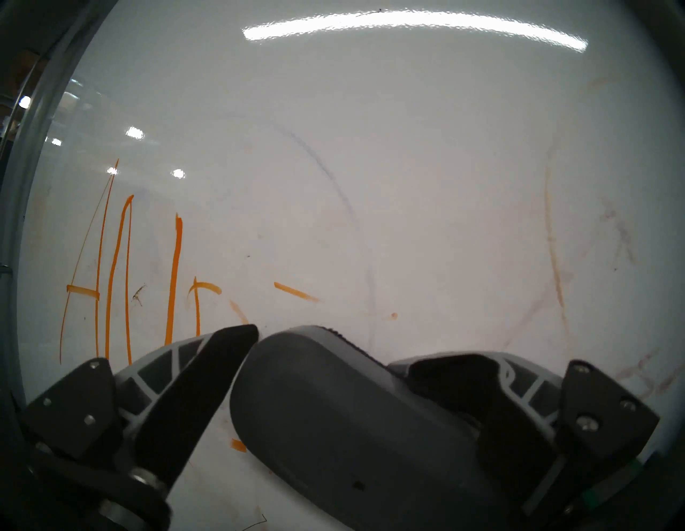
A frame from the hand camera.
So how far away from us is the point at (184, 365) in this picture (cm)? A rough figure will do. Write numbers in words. Seven centimetres
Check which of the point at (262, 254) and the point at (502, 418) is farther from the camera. The point at (262, 254)
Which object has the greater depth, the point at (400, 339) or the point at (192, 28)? The point at (192, 28)
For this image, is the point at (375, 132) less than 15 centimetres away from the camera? Yes
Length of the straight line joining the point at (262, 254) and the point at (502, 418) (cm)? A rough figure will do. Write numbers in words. Eleven centimetres
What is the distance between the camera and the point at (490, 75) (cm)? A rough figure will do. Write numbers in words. Ten centimetres
